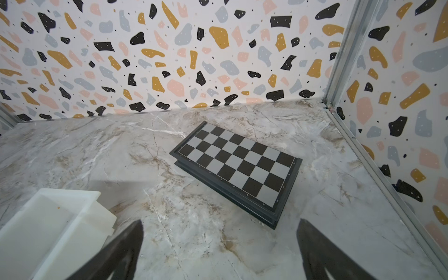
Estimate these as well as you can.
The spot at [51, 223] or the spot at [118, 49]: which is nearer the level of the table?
the spot at [51, 223]
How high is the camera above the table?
roughly 286 mm
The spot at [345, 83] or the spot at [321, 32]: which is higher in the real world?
the spot at [321, 32]
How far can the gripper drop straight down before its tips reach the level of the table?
roughly 184 mm
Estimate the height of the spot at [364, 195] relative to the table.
roughly 0 mm
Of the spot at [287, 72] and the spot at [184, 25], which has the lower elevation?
the spot at [287, 72]
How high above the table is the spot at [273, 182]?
roughly 38 mm
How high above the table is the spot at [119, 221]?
roughly 0 mm
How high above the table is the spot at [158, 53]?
roughly 160 mm
